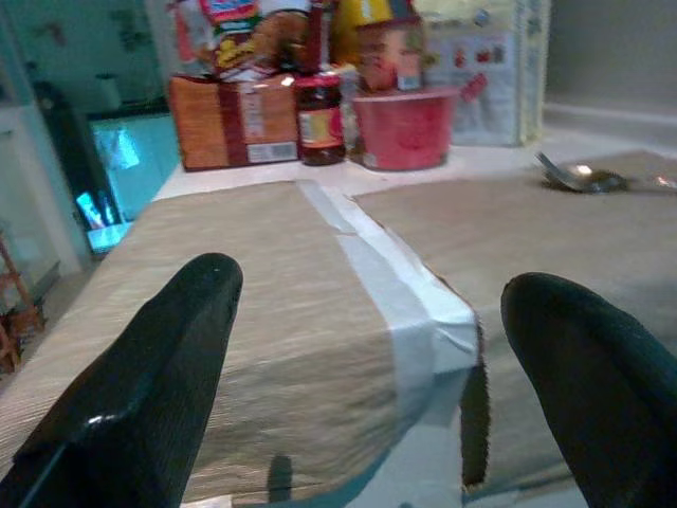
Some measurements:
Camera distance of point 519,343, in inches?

3.8in.

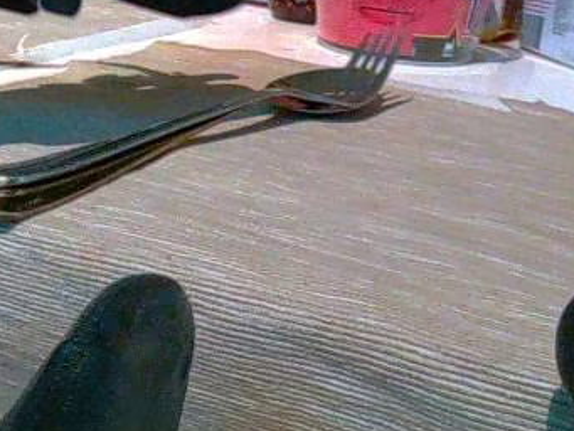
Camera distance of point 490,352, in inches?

5.1in.

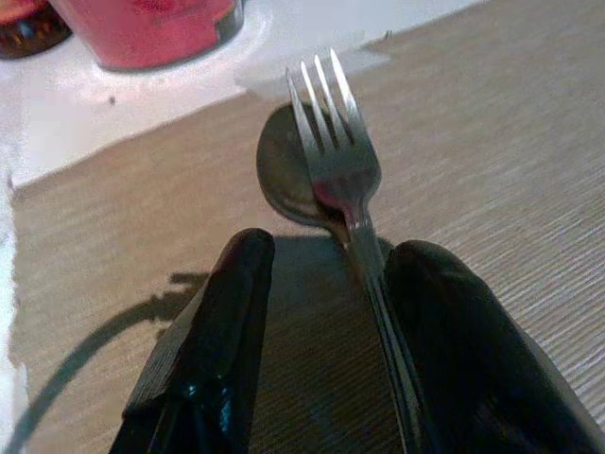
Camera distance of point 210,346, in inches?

2.5in.

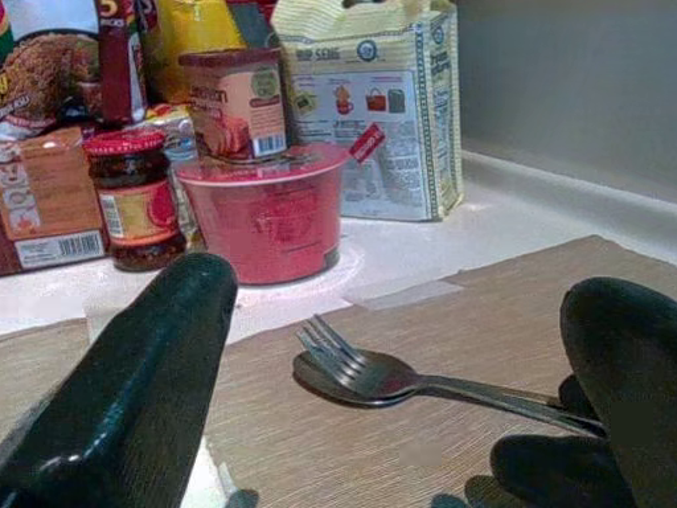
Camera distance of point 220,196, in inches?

14.4in.

